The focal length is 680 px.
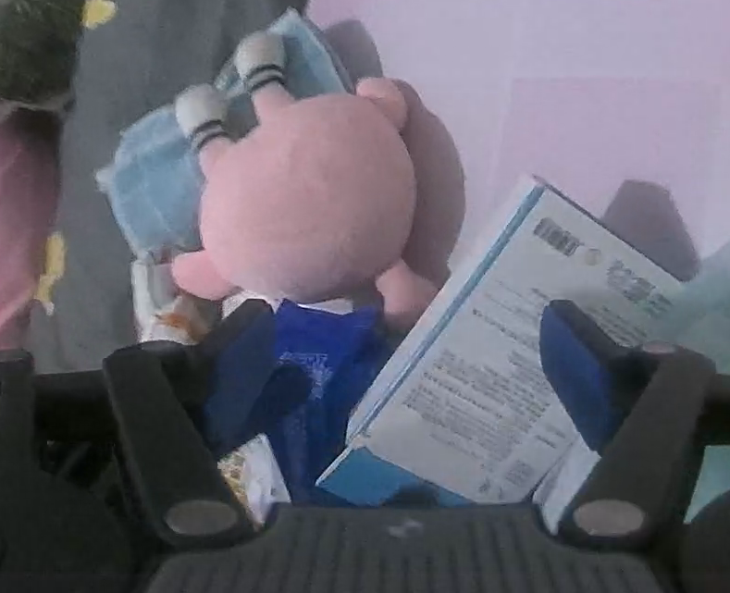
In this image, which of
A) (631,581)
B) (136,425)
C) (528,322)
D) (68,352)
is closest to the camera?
(631,581)

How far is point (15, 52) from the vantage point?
0.473m

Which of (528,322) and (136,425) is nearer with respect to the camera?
(136,425)

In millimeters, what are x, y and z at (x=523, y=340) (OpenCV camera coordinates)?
(51, 15, 225)

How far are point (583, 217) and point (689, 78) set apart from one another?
83mm

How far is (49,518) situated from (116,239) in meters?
0.356

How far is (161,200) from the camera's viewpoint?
34.4 cm

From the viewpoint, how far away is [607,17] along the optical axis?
0.262 metres

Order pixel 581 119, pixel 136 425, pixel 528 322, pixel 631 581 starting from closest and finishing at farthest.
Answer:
pixel 631 581, pixel 136 425, pixel 528 322, pixel 581 119

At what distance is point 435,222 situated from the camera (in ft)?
1.041

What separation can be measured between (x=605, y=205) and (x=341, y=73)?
0.148 m

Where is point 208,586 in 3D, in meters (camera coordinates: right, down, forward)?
(-0.013, 0.025, 0.056)

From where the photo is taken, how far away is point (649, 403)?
0.080 meters

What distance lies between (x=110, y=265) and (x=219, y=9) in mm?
163

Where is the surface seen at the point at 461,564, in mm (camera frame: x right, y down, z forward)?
(8, 24, 58)

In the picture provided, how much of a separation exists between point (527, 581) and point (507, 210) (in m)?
0.174

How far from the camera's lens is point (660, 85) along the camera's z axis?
0.809ft

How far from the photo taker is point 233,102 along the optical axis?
12.76 inches

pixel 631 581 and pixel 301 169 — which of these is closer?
pixel 631 581

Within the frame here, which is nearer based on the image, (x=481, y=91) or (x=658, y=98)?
(x=658, y=98)

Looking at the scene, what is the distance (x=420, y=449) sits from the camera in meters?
0.233

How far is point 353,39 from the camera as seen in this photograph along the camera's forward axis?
0.354 metres
